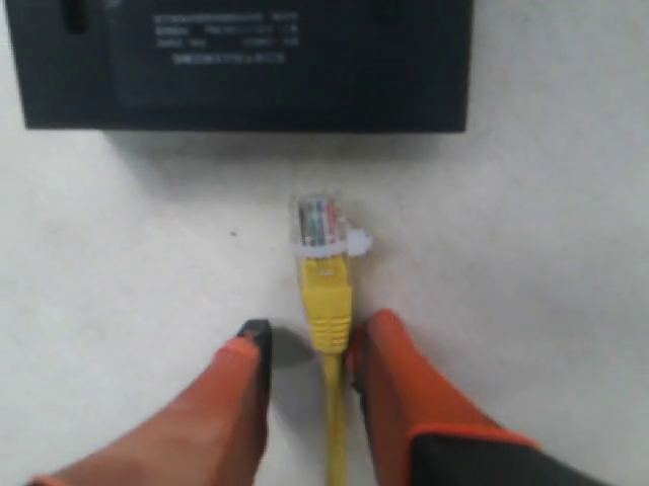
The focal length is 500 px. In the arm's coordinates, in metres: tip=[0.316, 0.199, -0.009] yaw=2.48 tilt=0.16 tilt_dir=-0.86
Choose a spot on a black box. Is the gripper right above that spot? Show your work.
Black box: at (106, 65)
Spot straight below the gripper: (320, 356)
Error right in the image: about -0.037 m
Error up in the image: about 0.066 m
Image right, in the arm's axes = (cos(yaw), sin(yaw)) = (cos(2.48), sin(2.48)) = (-0.789, 0.614)
Image up, in the arm's axes = (-sin(yaw), cos(yaw)) = (-0.614, -0.789)
Move = error right * image right + error up * image up = -0.037 * (-0.789, 0.614) + 0.066 * (-0.614, -0.789) = (-0.011, -0.075) m
New position = tip + move = (0.316, 0.199) + (-0.011, -0.075) = (0.305, 0.124) m
Distance to move = sqrt((-0.011)^2 + (-0.075)^2) = 0.076 m
Lined up (within 0.02 m)? 0.076 >= 0.02, so no
